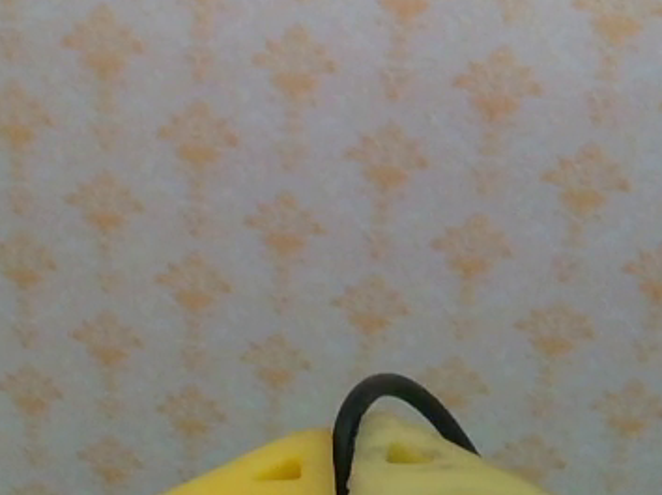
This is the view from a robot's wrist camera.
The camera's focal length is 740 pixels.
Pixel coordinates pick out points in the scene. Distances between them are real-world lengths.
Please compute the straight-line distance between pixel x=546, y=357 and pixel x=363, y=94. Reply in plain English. It's about 251 millimetres.
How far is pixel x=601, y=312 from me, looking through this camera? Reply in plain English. About 560 millimetres from the camera.
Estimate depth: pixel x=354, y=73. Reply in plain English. Depth: 513 millimetres.
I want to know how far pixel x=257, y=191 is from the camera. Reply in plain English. Pixel x=257, y=191 sits about 557 millimetres away.
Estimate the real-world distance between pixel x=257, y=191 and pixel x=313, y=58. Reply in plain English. Estimated: 110 millimetres.
